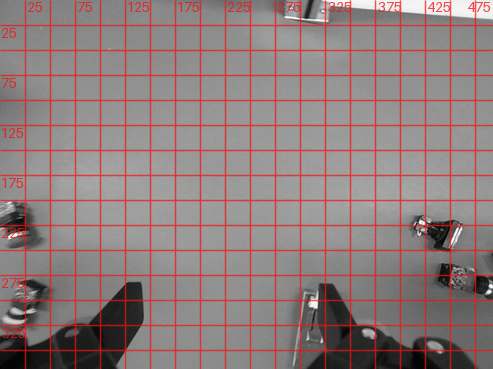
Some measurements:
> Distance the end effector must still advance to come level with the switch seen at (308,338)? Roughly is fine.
27cm
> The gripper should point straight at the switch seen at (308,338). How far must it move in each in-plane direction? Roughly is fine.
10cm to the right, 19cm down
